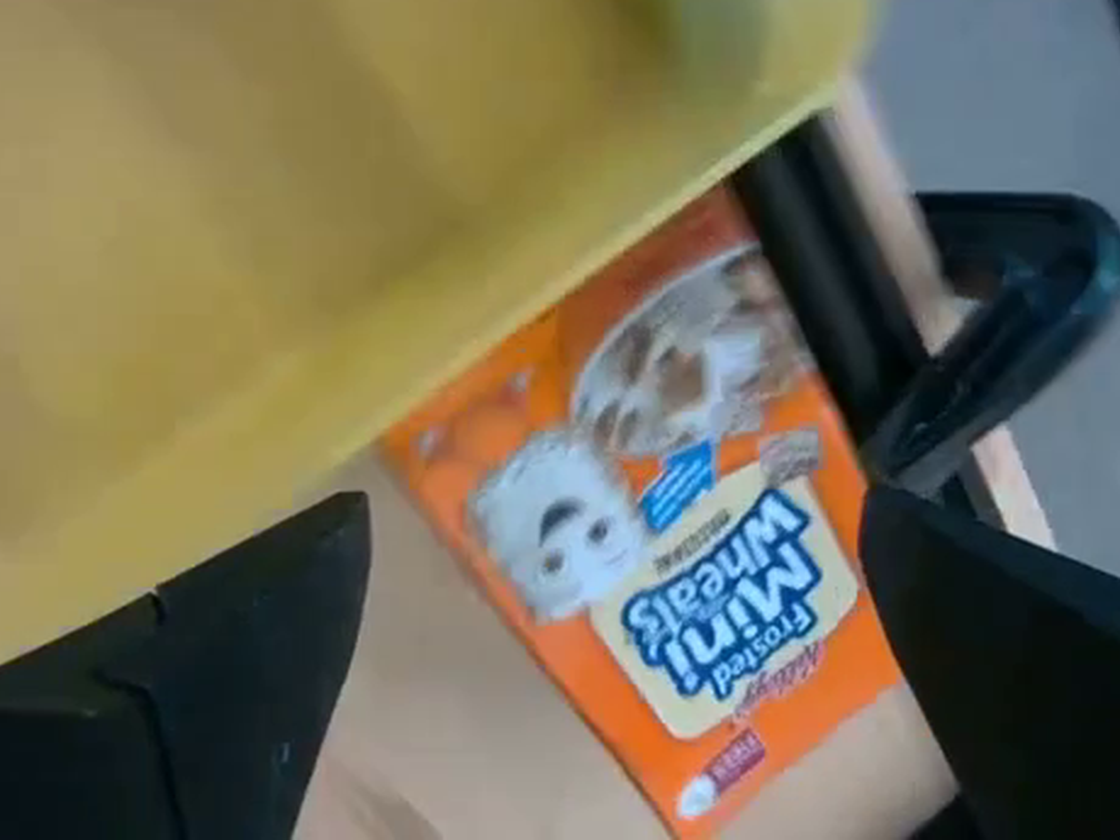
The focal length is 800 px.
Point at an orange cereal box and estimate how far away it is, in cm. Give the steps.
Location: (626, 463)
Edges: (529, 645), (836, 413)
Apparent size = √((836 − 529)² + (645 − 413)²) = 385 px
Real size ≈ 7.2 cm
Distance from the camera = focal length × real size / apparent size = 800 × 7.2 / 385 = 15.0 cm
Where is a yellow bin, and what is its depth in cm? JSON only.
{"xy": [193, 196], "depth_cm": 14.9}
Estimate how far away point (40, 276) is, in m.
0.14
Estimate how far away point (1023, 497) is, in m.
0.21
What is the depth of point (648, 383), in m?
0.14
